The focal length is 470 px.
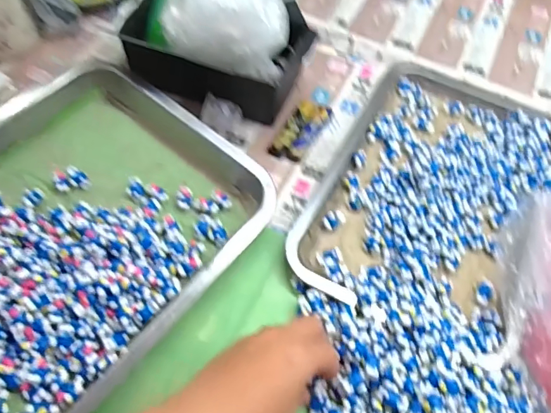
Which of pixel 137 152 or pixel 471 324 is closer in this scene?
pixel 471 324

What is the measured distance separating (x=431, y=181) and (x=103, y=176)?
326mm

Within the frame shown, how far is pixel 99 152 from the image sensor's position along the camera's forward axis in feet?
1.604

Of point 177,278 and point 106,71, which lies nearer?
point 177,278

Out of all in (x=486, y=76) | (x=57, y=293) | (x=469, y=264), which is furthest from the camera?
(x=486, y=76)

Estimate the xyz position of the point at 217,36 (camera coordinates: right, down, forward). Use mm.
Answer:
(-54, -160, 431)

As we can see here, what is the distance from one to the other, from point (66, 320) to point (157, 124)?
220mm

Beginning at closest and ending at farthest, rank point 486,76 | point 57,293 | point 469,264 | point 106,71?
point 57,293 < point 469,264 < point 106,71 < point 486,76

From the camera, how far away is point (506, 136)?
0.512 metres

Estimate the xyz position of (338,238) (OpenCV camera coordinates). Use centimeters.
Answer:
(6.2, 3.0, 45.7)

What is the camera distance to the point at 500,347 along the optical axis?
388 millimetres

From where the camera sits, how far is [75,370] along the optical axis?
1.256 feet

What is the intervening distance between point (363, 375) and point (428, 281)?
10.4cm

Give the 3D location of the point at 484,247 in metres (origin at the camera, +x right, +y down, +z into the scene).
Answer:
(0.202, 0.038, 0.448)

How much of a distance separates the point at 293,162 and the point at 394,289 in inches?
6.76

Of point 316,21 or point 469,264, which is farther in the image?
point 316,21

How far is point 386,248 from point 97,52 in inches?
15.90

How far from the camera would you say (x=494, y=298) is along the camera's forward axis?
41.8cm

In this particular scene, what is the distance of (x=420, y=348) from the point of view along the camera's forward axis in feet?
1.213

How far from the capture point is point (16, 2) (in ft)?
1.690

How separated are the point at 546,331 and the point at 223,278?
26.7 centimetres

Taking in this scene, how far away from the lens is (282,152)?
19.82 inches

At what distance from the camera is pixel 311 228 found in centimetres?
45.4
